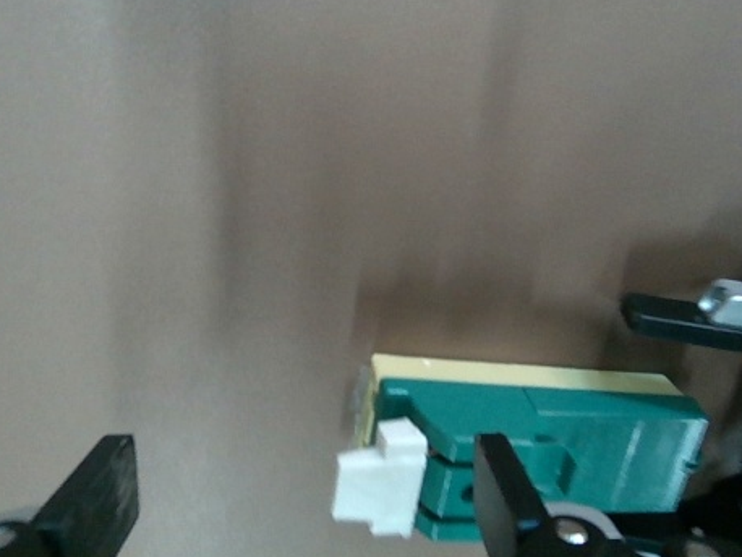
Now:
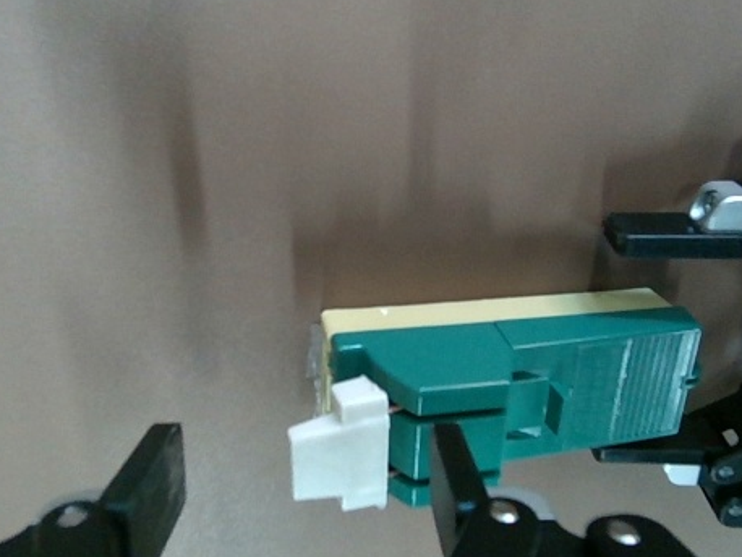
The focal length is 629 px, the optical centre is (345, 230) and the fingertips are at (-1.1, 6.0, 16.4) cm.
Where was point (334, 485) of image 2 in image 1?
[369, 511]
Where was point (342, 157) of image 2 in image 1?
[410, 219]
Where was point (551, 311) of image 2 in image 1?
[574, 385]
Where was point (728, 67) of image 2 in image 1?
out of view
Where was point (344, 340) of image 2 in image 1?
[391, 385]
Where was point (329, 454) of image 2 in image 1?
[370, 483]
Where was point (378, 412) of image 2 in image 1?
[417, 452]
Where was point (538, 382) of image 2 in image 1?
[556, 447]
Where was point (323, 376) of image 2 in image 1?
[365, 412]
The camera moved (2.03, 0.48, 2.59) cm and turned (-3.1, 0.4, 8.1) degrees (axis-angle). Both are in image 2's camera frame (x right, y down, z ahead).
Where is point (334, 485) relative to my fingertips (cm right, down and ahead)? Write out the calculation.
Same point in image 1: (369, 511)
Lens distortion: small
Corrected for the turn = (369, 511) rotated by (3.1, -0.4, -8.1) degrees = (400, 465)
Disparity in x = 400 − 334 = 66 px
Pixels from centre = 400 − 345 = 55 px
Depth = (focal length × move right − pixels from centre × move ahead) ÷ disparity = (629 × 2.03 − 55 × 2.59) ÷ 66 = (1276.87 − 142.45) ÷ 66 = 1134.42 ÷ 66 = 17.2 cm
Right of the camera = (x − centre x) × depth ÷ focal length = (334 − 345) × 17.2 ÷ 629 = -0.3 cm
Down from the camera = (y − centre y) × depth ÷ focal length = (485 − 230) × 17.2 ÷ 629 = 7.0 cm
Offset = (right, down, depth) − fingertips = (-0.3, 7.0, 17.2) − (-1.1, 6.0, 16.4) = (0.8, 1.0, 0.8) cm
Is that point where the fingertips would close? maybe
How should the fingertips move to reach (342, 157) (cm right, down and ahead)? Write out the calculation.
Same point in image 1: (410, 219)
Lens distortion: small
Corrected for the turn = (410, 219) rotated by (3.1, -0.4, -8.1) degrees = (401, 176)
Disparity in x = 401 − 342 = 59 px
Pixels from centre = 401 − 345 = 56 px
Depth = (focal length × move right − pixels from centre × move ahead) ÷ disparity = (629 × 2.03 − 56 × 2.59) ÷ 59 = (1276.87 − 145.04) ÷ 59 = 1131.83 ÷ 59 = 19.2 cm
Right of the camera = (x − centre x) × depth ÷ focal length = (342 − 345) × 19.2 ÷ 629 = -0.1 cm
Down from the camera = (y − centre y) × depth ÷ focal length = (157 − 230) × 19.2 ÷ 629 = -2.2 cm
Offset = (right, down, depth) − fingertips = (-0.1, -2.2, 19.2) − (-1.1, 6.0, 16.4) = (1.0, -8.2, 2.8) cm
Is that point where the fingertips would close? no
